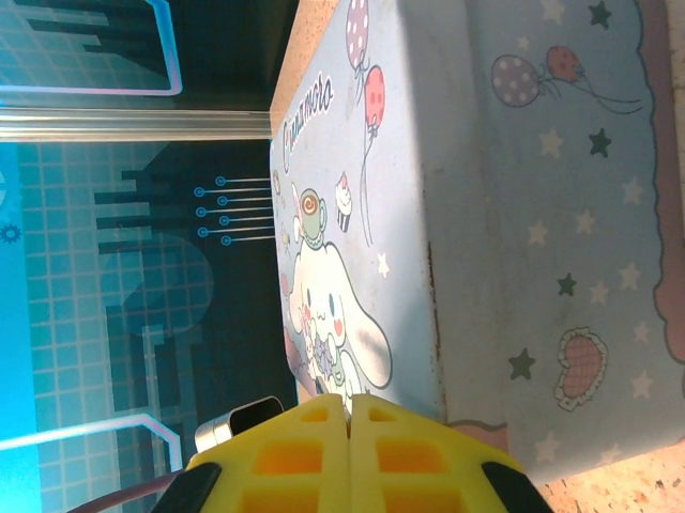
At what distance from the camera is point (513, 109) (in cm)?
8.8

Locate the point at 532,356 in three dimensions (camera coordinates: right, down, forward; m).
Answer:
(0.040, 0.020, 0.087)

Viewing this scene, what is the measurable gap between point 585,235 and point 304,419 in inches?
2.86

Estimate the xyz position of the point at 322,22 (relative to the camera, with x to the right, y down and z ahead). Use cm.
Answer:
(-1.9, -21.7, 37.9)

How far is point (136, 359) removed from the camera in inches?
27.60

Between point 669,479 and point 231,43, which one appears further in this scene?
point 231,43

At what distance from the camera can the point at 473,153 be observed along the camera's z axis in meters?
0.084

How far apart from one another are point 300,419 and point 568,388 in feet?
0.192

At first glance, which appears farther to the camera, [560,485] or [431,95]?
[560,485]

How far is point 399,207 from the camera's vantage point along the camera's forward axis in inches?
3.44

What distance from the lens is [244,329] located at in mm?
756

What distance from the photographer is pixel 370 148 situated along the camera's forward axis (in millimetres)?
98

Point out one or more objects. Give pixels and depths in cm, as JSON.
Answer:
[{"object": "silvery block", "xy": [238, 421], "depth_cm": 19.4}]

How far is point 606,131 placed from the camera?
96mm

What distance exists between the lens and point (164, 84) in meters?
0.638

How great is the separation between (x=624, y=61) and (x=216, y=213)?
2.386ft
